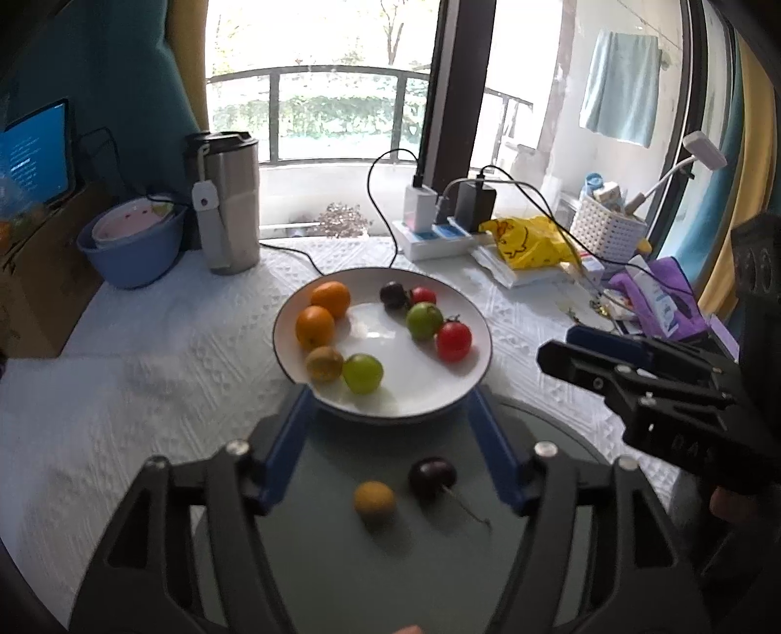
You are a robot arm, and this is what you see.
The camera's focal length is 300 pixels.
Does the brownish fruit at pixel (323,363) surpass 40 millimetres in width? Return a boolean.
False
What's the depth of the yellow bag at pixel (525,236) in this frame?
The distance from the camera to the yellow bag at pixel (525,236) is 338 millimetres.
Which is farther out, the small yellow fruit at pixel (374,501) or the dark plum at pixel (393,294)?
Given the small yellow fruit at pixel (374,501) and the dark plum at pixel (393,294), the farther one from the lens is the dark plum.
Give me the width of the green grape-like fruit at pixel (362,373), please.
Width-wise, the green grape-like fruit at pixel (362,373) comes in at 29 millimetres.
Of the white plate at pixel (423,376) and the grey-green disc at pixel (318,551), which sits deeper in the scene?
Of the white plate at pixel (423,376) and the grey-green disc at pixel (318,551), the one sitting further away is the white plate.
